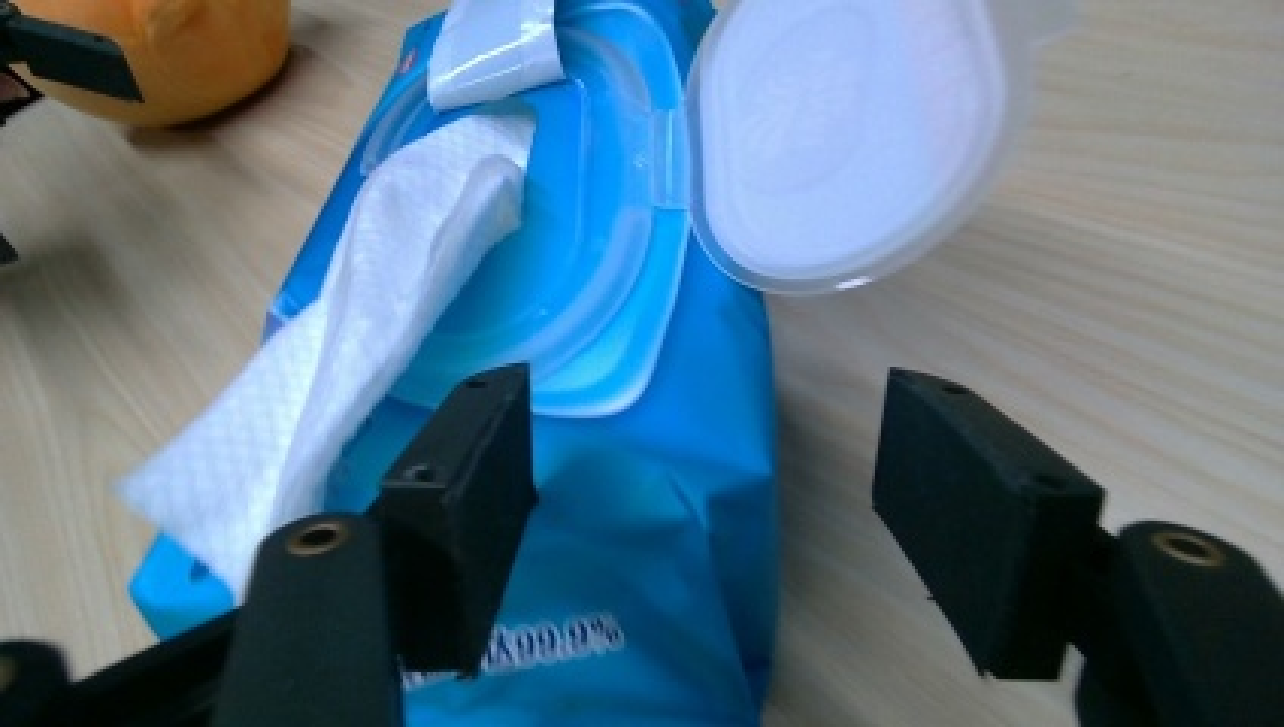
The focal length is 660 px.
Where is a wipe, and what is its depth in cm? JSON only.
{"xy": [228, 483], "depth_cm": 12.1}
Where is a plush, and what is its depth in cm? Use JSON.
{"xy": [207, 46], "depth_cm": 33.2}
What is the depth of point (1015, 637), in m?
0.071
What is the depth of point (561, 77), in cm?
16.7
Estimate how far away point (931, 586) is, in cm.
8.5
